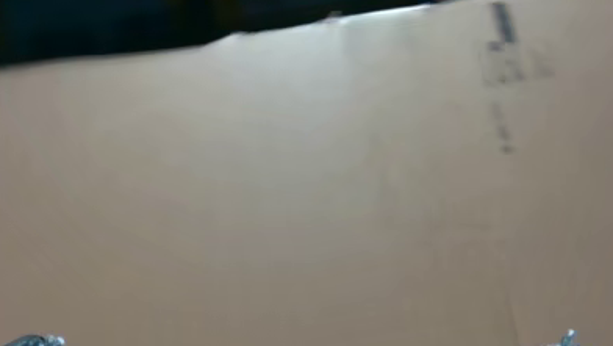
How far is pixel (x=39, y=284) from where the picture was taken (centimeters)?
Approx. 65.1 centimeters

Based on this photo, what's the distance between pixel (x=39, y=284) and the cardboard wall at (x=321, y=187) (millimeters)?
Approx. 387 millimeters

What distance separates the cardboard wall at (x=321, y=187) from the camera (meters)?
Approx. 0.686 meters

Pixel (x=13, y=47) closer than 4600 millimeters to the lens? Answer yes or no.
Yes

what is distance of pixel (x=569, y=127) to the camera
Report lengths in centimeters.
Approx. 72.2 centimeters

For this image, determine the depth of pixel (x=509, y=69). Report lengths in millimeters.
Approx. 740 millimeters

